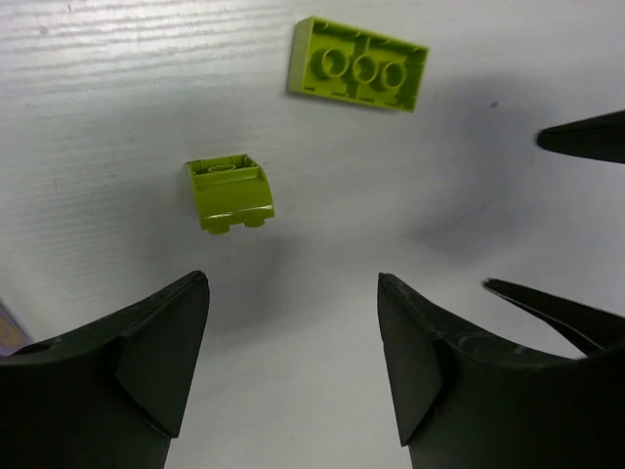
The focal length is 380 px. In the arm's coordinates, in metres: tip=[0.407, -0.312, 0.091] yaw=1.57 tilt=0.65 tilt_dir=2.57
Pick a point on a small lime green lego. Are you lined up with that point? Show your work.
Small lime green lego: at (230, 185)
Going straight down, the gripper lands at: (246, 226)
Offset right in the picture: about -0.014 m
Offset up in the picture: about 0.032 m
Picture right, in the arm's axes = (cos(yaw), sin(yaw)) = (cos(1.57), sin(1.57)) = (0.001, 1.000)
Picture up, in the arm's axes = (-sin(yaw), cos(yaw)) = (-1.000, 0.001)
Move = offset right * picture right + offset up * picture up = -0.014 * (0.001, 1.000) + 0.032 * (-1.000, 0.001) = (-0.032, -0.014) m
Goal = tip + move = (0.407, -0.312) + (-0.032, -0.014) = (0.375, -0.326) m
Distance to move = sqrt((-0.032)^2 + (-0.014)^2) = 0.035 m
Lined up (within 0.02 m)? 0.035 >= 0.02, so no
